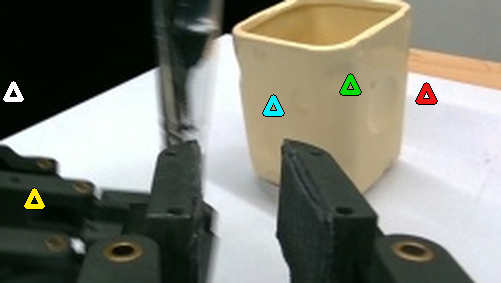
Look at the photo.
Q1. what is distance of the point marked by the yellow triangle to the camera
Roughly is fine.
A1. 15cm.

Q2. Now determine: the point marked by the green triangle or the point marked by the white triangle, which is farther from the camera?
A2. I'd go with the point marked by the white triangle.

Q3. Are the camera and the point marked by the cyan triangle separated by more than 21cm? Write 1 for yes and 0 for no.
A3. 1

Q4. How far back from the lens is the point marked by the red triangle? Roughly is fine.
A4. Estimated at 40cm.

